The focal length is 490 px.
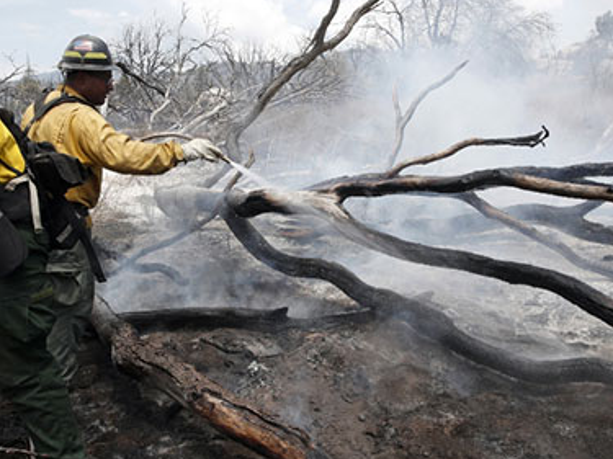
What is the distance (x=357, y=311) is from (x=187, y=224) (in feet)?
6.48

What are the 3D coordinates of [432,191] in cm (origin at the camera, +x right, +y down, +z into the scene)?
(79, -24, 315)

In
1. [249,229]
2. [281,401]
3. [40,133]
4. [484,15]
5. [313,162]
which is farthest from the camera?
[484,15]

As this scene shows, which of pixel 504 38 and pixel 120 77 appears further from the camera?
pixel 504 38

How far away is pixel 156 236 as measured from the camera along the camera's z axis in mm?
5965

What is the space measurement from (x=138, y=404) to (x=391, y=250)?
1.82 m

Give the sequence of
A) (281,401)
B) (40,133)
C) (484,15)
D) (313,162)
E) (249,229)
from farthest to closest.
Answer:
(484,15), (313,162), (249,229), (281,401), (40,133)

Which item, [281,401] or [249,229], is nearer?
[281,401]

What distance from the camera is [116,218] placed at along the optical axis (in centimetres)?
681

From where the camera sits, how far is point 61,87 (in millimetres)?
2552

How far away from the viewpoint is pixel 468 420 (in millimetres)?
2690

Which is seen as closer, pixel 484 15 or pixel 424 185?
pixel 424 185

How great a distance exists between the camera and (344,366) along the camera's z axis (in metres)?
3.17

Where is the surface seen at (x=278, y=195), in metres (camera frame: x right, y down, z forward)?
(-0.19, -0.23, 3.25)

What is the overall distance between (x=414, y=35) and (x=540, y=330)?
16.6 m

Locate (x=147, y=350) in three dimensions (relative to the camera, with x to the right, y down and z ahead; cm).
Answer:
(-85, 64, 253)

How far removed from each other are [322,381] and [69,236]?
173 cm

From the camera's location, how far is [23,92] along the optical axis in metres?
9.15

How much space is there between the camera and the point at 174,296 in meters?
4.31

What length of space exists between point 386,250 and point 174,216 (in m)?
2.42

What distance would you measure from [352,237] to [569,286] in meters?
1.26

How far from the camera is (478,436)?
8.41 ft

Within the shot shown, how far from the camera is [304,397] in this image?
287 cm
